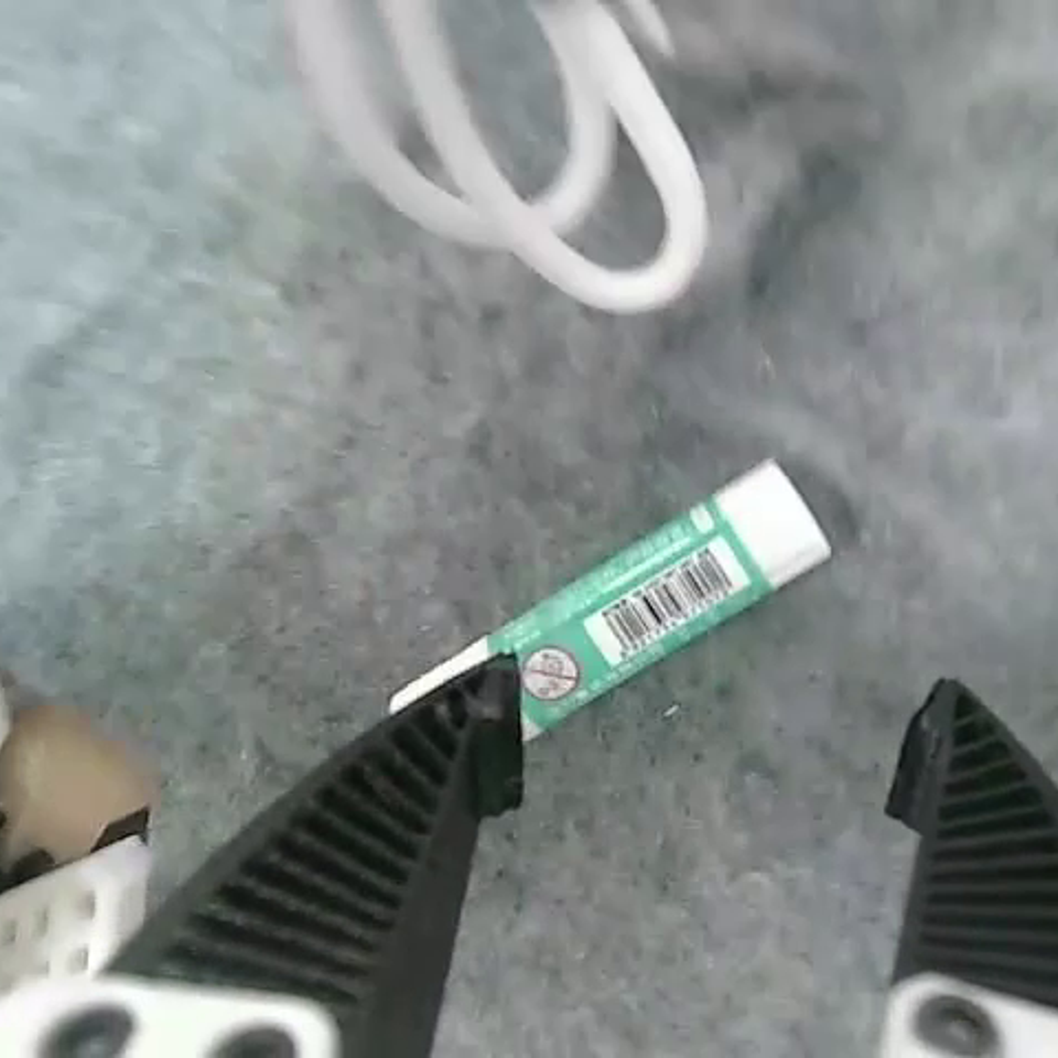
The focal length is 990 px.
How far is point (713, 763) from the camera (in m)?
0.187
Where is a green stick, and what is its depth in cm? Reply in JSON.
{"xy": [627, 600], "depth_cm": 17.2}
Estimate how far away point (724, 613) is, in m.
0.178
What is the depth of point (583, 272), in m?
0.196
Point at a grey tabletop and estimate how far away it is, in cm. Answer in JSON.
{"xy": [1026, 329], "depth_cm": 18.1}
